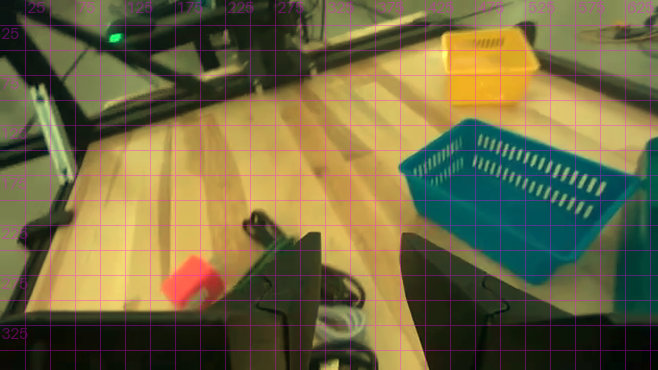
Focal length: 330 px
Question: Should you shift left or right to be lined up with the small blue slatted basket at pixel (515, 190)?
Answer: right

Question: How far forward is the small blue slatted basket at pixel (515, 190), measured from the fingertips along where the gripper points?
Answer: 22.0 cm

